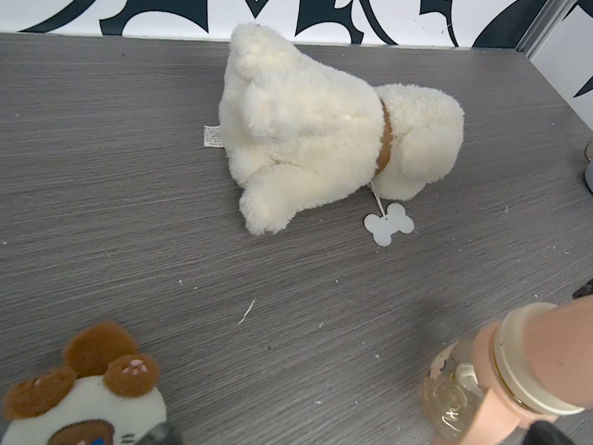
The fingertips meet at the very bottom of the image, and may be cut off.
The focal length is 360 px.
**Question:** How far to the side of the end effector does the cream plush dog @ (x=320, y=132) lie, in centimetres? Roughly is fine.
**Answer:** 2 centimetres left

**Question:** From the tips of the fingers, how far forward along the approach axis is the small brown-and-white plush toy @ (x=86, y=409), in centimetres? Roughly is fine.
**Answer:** 7 centimetres

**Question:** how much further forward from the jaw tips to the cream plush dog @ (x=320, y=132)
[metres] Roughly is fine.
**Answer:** 0.23 metres

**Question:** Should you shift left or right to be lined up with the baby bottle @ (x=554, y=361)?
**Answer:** right

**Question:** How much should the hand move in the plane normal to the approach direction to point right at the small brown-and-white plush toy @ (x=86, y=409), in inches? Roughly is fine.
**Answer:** 6 inches left and 3 inches down

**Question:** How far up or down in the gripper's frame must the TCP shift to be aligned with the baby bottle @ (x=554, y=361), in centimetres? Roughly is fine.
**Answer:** 4 centimetres down

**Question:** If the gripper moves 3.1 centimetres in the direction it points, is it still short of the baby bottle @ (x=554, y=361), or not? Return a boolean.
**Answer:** true

